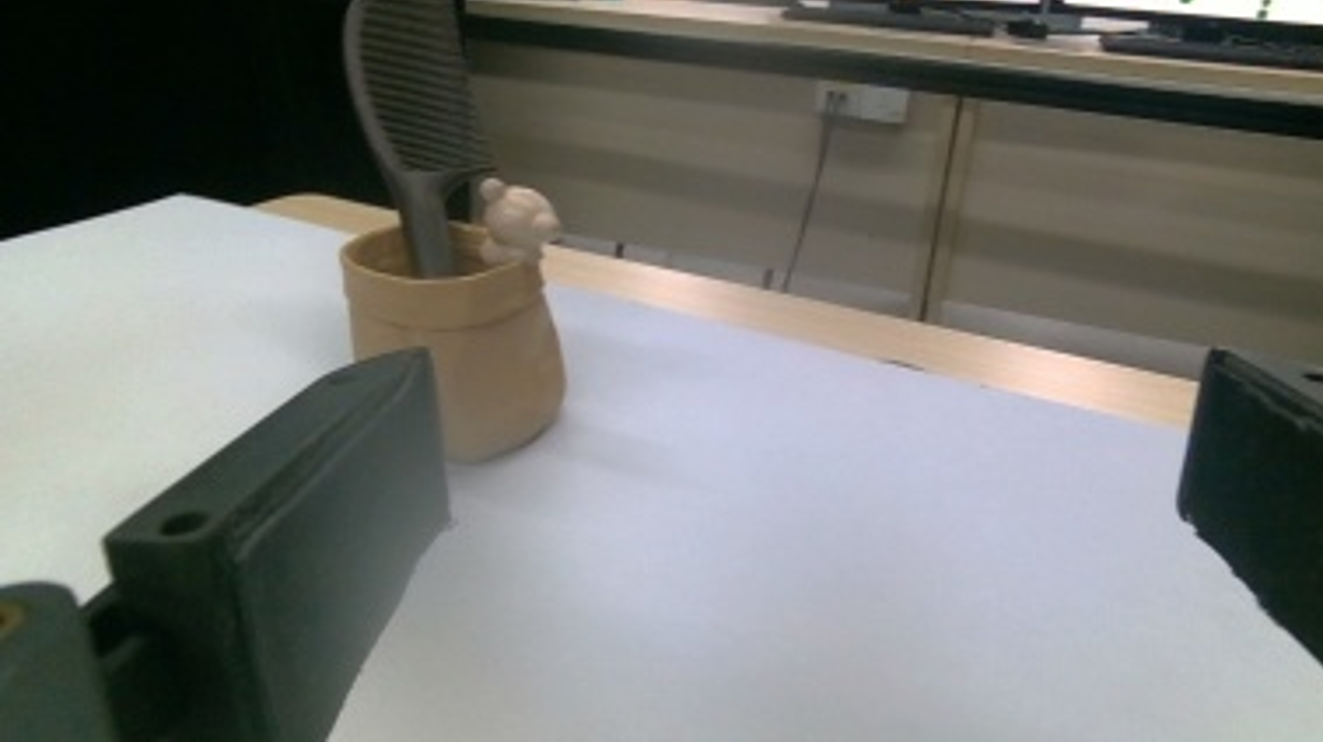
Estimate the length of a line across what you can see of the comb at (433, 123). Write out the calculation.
Actual size ≈ 4.8 cm
Opposite edges: (366, 138), (475, 114)
Size in the image = √((475 − 366)² + (138 − 114)²) = 112 px
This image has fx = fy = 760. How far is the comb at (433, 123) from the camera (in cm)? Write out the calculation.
Distance from the camera = focal length × actual size / size in the image = 760 × 4.8 / 112 = 32.6 cm
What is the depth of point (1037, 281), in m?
1.44
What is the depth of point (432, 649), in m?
0.22
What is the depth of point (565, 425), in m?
0.33
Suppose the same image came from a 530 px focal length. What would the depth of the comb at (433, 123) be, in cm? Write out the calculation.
Distance from the camera = focal length × actual size / size in the image = 530 × 4.8 / 112 = 22.7 cm
